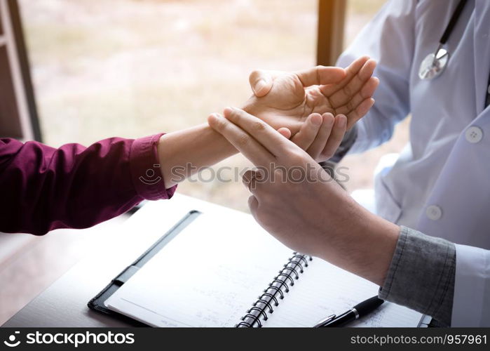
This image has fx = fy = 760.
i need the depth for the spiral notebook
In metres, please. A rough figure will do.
0.78
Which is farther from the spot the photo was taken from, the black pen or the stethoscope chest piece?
stethoscope chest piece
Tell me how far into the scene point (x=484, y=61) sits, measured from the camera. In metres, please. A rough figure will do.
0.83
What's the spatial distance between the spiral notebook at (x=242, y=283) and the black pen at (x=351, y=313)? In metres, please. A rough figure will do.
0.12
